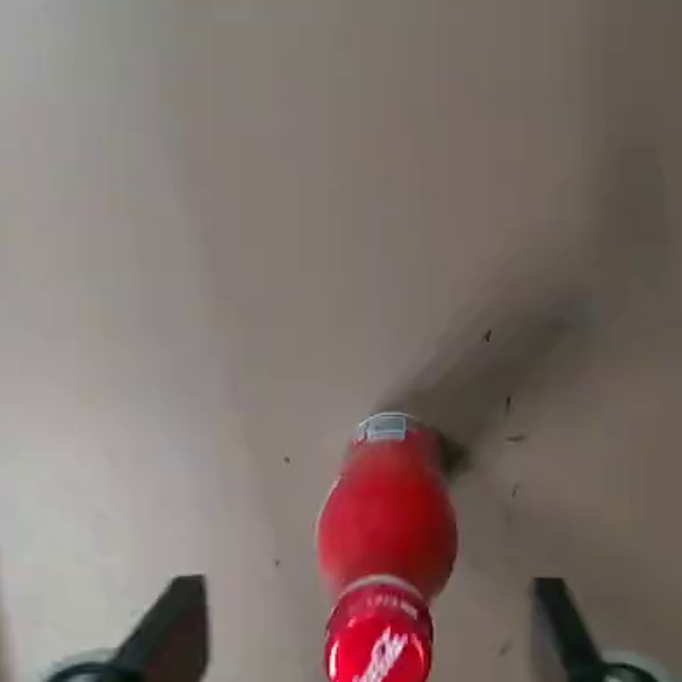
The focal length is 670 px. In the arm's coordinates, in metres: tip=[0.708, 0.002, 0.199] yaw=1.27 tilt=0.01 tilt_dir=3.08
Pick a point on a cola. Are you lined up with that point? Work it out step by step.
Cola: pixel (386, 557)
Going straight down, the gripper lands at: (386, 498)
Offset right in the picture ~ 0.001 m
Offset up in the picture ~ -0.010 m
Picture right, in the arm's axes = (cos(yaw), sin(yaw)) = (cos(1.27), sin(1.27)) = (0.296, 0.955)
Picture up, in the arm's axes = (-sin(yaw), cos(yaw)) = (-0.955, 0.296)
Move = offset right * picture right + offset up * picture up = 0.001 * (0.296, 0.955) + (-0.010) * (-0.955, 0.296) = (0.010, -0.002) m
Goal = tip + move = (0.708, 0.002) + (0.010, -0.002) = (0.718, 0.000) m
Length of the move = sqrt(0.010**2 + (-0.002)**2) = 0.010 m
Lined up (within 0.02 m)? 0.010 < 0.02, so yes
